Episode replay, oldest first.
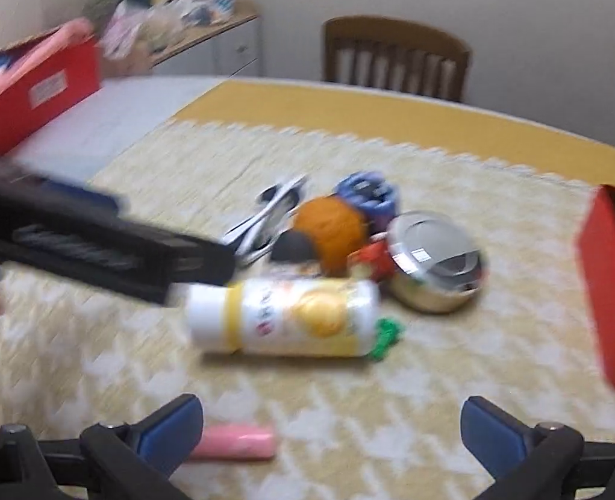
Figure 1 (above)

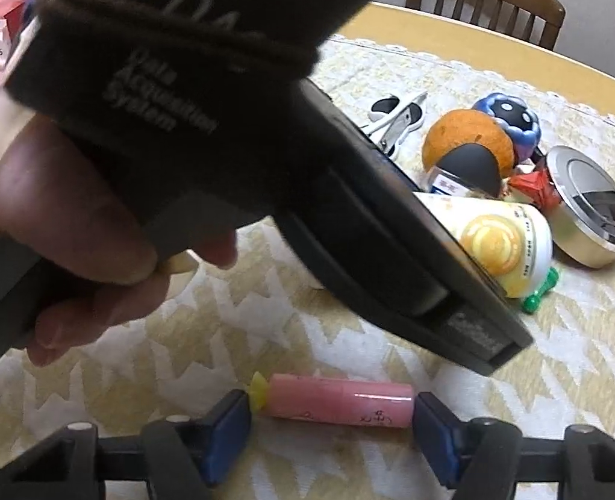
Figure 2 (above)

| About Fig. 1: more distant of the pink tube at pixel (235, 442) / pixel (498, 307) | pixel (498, 307) |
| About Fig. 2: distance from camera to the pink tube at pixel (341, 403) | 15 centimetres |
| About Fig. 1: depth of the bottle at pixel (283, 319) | 24 centimetres |
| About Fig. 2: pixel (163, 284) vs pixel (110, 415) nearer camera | pixel (163, 284) |
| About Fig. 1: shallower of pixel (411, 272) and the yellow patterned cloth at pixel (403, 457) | the yellow patterned cloth at pixel (403, 457) |
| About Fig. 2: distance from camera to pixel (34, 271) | 9 centimetres |
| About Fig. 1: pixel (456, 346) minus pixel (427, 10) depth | -82 centimetres |
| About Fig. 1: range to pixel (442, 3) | 107 centimetres |
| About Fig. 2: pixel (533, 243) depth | 17 centimetres |
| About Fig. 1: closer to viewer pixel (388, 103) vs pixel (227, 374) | pixel (227, 374) |
